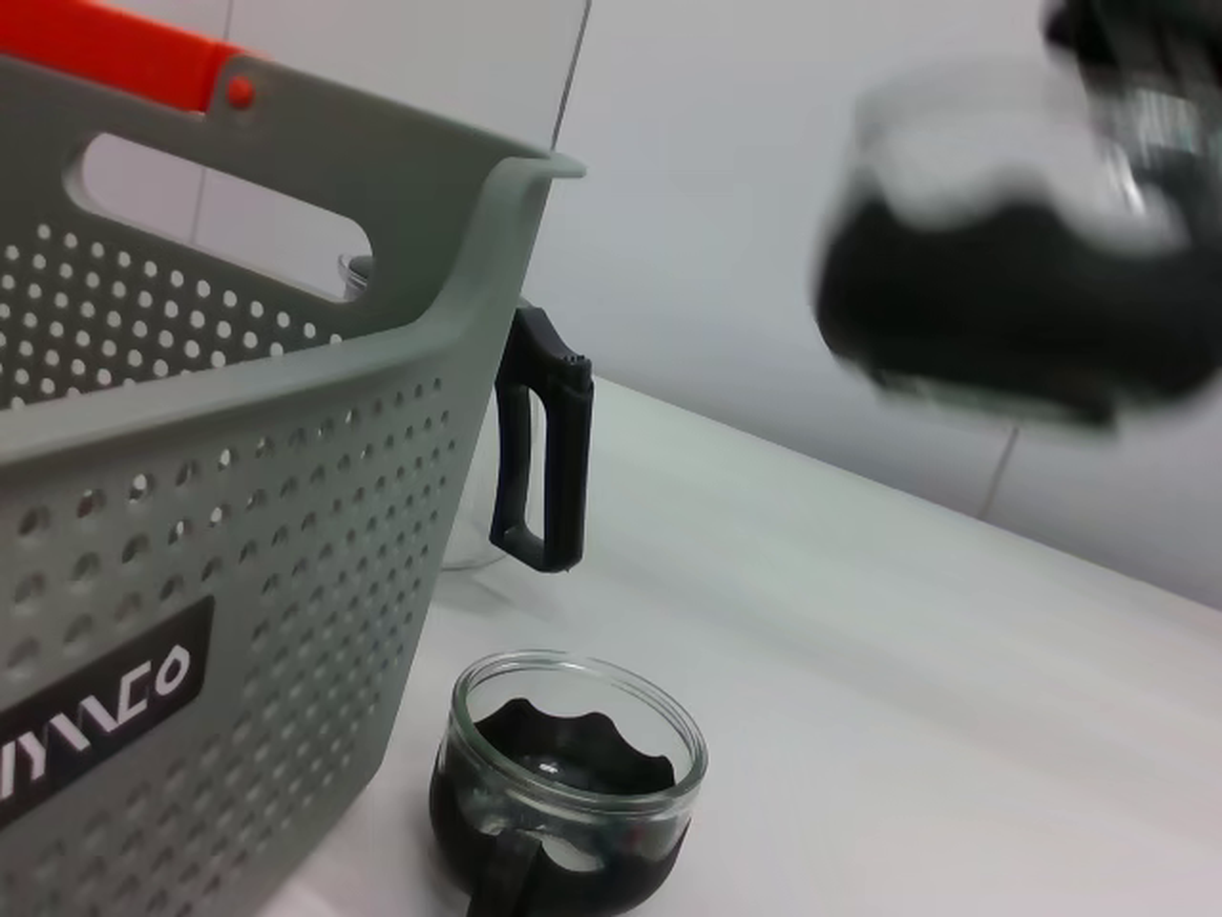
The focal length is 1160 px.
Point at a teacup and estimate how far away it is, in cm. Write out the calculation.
Pixel: (568, 791)
Edge pixels: (430, 784), (699, 784)
Size in the image = 699 − 430 = 269 px
Real size ≈ 7.4 cm
Depth = focal length × real size ÷ size in the image = 1160 × 7.4 ÷ 269 = 31.9 cm
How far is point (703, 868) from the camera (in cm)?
36.3
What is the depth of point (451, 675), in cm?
43.2
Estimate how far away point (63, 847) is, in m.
0.188
